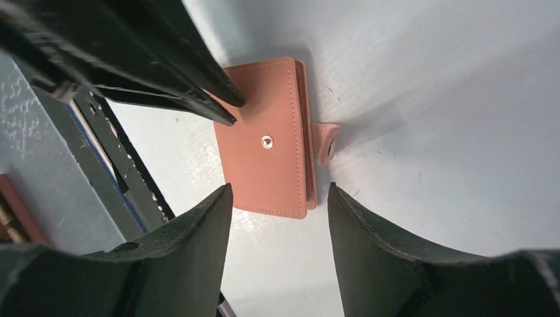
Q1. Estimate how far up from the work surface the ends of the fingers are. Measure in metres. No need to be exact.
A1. 0.06 m

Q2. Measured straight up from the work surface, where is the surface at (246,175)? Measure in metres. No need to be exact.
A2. 0.02 m

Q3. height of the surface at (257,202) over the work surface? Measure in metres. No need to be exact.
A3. 0.02 m

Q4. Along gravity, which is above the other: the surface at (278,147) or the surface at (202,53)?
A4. the surface at (202,53)

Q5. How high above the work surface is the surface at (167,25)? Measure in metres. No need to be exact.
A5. 0.07 m

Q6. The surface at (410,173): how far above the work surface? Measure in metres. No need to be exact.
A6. 0.00 m

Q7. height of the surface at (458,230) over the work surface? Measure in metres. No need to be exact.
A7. 0.00 m

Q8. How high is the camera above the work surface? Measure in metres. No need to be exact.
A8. 0.17 m

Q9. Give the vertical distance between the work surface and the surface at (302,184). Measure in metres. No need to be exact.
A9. 0.02 m

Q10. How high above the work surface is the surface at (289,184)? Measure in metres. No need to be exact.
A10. 0.02 m

